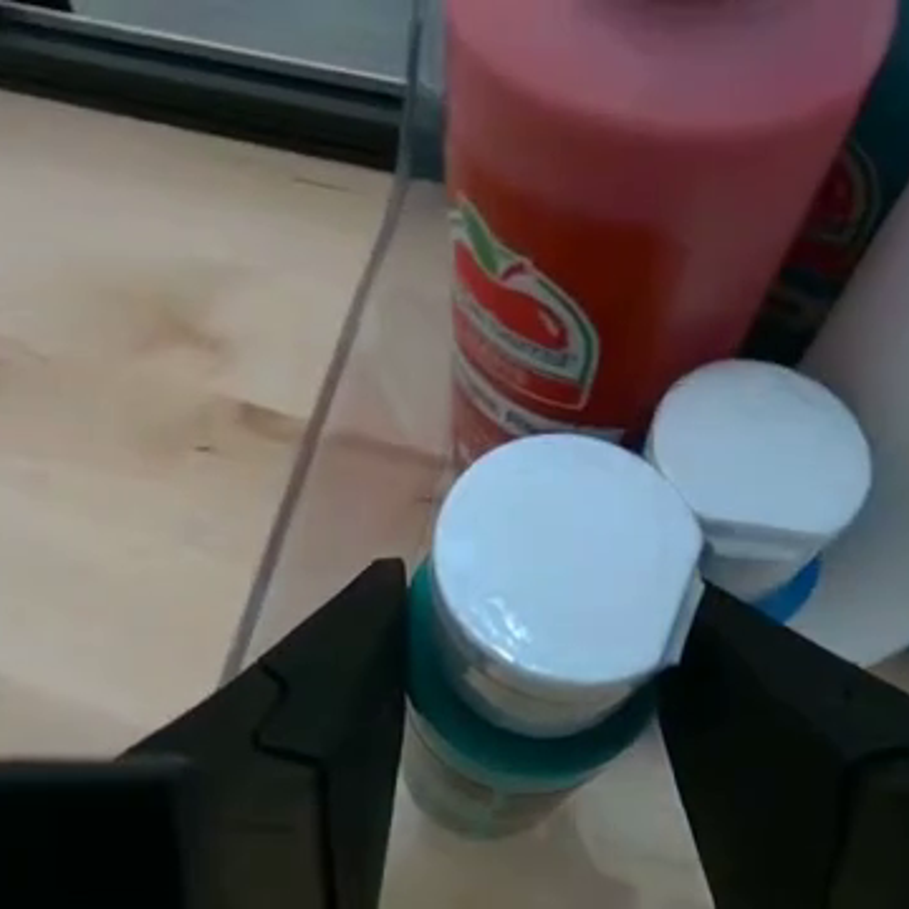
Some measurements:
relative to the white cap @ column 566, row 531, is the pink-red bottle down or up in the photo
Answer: up
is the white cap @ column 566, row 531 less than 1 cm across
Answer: no
